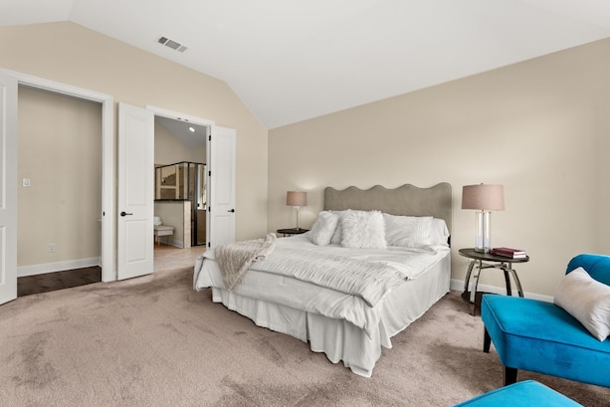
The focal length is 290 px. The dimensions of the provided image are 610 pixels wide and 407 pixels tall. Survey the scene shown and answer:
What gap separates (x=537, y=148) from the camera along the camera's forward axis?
3080 millimetres

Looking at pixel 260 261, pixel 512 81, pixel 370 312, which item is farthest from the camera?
pixel 512 81

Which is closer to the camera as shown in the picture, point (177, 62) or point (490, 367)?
point (490, 367)

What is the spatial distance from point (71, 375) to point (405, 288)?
2.29 m

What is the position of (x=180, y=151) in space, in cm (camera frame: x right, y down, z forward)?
(-357, -149, 847)

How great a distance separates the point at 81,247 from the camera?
4.74 meters

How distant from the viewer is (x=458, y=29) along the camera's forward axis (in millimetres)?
3065

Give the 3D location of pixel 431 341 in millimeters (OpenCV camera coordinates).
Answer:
(972, 1063, 2229)

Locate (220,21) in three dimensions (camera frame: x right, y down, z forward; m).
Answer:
(-1.01, -2.19, 3.54)

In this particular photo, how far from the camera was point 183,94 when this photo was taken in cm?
468

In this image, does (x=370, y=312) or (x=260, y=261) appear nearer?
(x=370, y=312)

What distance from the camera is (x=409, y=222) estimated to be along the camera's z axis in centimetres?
347

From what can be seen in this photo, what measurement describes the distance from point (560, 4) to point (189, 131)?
7.61 meters

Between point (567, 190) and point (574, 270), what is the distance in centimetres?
151

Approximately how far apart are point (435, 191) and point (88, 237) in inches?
211

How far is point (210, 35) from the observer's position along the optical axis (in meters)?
3.85

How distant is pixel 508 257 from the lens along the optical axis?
271cm

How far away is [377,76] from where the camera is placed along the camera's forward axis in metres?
3.97

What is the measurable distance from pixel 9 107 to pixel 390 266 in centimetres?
406

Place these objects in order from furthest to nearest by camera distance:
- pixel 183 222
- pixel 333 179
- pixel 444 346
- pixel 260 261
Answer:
1. pixel 183 222
2. pixel 333 179
3. pixel 260 261
4. pixel 444 346

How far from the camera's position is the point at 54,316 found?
8.84ft

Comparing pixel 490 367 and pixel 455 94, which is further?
pixel 455 94

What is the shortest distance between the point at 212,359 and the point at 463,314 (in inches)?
89.6
